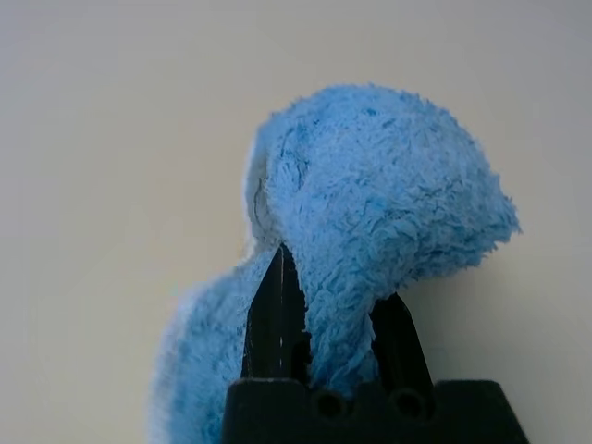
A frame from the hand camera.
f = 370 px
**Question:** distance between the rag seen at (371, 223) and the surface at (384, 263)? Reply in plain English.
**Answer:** The straight-line distance between the rag seen at (371, 223) and the surface at (384, 263) is 0.9cm.

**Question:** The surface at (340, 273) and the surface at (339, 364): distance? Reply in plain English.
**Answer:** The estimated distance from the surface at (339, 364) to the surface at (340, 273) is 2.0cm.

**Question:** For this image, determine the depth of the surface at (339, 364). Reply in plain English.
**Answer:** The picture puts the surface at (339, 364) at a depth of 8.1cm.

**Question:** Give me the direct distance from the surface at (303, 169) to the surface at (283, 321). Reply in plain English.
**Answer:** The surface at (303, 169) and the surface at (283, 321) are 4.0cm apart.

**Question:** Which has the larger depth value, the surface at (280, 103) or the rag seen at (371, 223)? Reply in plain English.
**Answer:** Seen from the camera, of the surface at (280, 103) and the rag seen at (371, 223) the further one is the surface at (280, 103).

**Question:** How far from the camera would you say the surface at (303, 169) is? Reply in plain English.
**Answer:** The z-distance from the camera to the surface at (303, 169) is 9.8cm.

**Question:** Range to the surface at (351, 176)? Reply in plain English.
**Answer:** Looking through the camera, the surface at (351, 176) is about 8.7cm away.

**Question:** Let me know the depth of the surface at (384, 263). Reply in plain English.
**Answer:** The distance from the camera to the surface at (384, 263) is 8.3cm.

